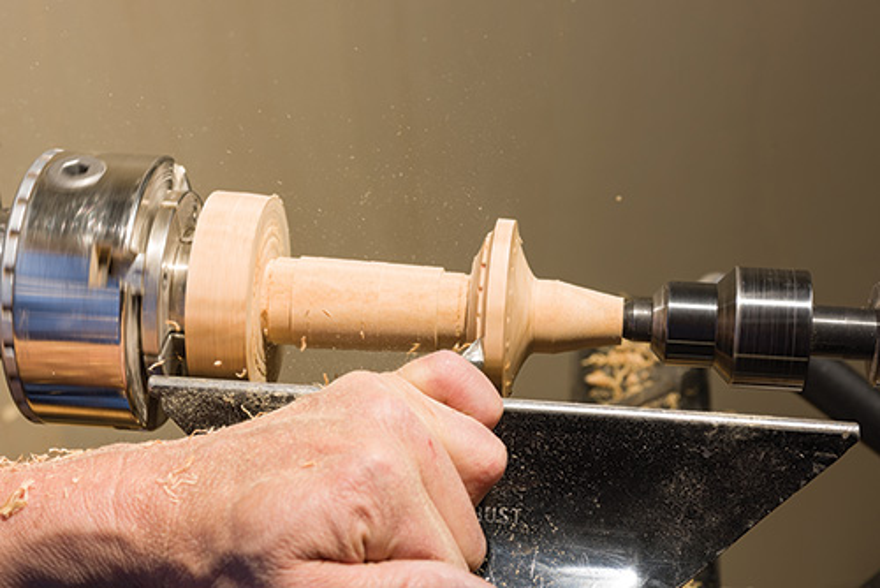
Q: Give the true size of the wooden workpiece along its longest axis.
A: 15.0 centimeters
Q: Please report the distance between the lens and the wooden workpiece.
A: 48.4 centimeters
